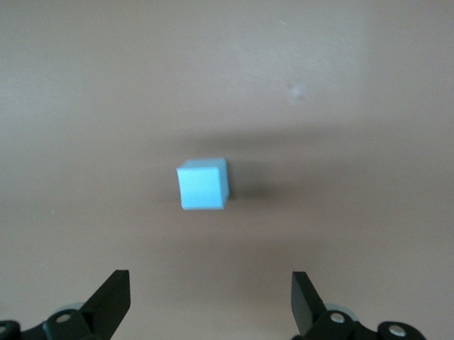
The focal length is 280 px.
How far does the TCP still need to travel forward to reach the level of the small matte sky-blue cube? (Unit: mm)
approximately 232 millimetres
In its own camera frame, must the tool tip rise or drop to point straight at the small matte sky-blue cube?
up
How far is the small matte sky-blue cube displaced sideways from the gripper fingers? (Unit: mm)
28 millimetres to the left
